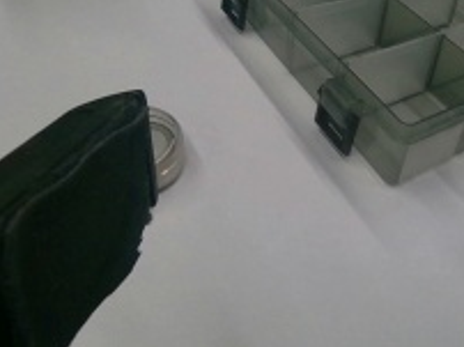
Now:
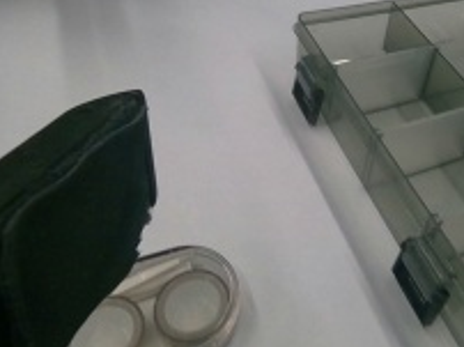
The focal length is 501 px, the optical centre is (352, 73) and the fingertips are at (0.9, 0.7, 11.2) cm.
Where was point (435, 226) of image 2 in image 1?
[344, 68]
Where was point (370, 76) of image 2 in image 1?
out of view
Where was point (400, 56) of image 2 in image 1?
out of view
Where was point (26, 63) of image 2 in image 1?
out of view
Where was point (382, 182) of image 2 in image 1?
[304, 65]
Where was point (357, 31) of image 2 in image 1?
out of view
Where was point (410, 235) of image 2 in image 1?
[323, 82]
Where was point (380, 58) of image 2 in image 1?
out of view
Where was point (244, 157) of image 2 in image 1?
[181, 57]
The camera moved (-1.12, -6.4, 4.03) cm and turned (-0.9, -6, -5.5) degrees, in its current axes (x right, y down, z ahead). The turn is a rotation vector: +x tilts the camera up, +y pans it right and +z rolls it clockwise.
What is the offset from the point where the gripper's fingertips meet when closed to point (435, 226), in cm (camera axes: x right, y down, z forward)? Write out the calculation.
Same point in image 1: (344, 68)
Lens distortion: small
Without the rotation = (344, 68) rotated by (0.9, 6, 5.5) degrees = (397, 62)
Parallax in y = 62 - 226 = -164 px
Pixels from centre = 62 - 73 = -11 px
Depth = (focal length * move down - pixels from centre * move ahead) / parallax = (501 * (-6.4) - (-11) * 4.03) / (-164) = (-3206.4 - (-44.33)) / (-164) = -3162.07 / (-164) = 19.3 cm
Right of the camera = (x - centre x) * depth / focal length = (435 - 352) * 19.3 / 501 = 3.2 cm
Down from the camera = (y - centre y) * depth / focal length = (226 - 73) * 19.3 / 501 = 5.9 cm
From the fingertips = (right, down, depth) - fingertips = (3.2, 5.9, 19.3) - (0.9, 0.7, 11.2) = (2.3, 5.2, 8.1) cm
Would closing now pinch that exact spot? no
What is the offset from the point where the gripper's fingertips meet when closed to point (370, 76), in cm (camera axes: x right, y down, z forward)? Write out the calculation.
Same point in image 1: out of view, so can't triangulate
Depth by eye: about 27.2 cm
Right of the camera = (x - centre x) * depth / focal length = (370 - 352) * 27.2 / 501 = 1.0 cm
Down from the camera = (y - centre y) * depth / focal length = (76 - 73) * 27.2 / 501 = 0.2 cm
From the fingertips = (right, down, depth) - fingertips = (1.0, 0.2, 27.2) - (0.9, 0.7, 11.2) = (0.1, -0.5, 16.0) cm
Would closing now pinch that exact spot? no
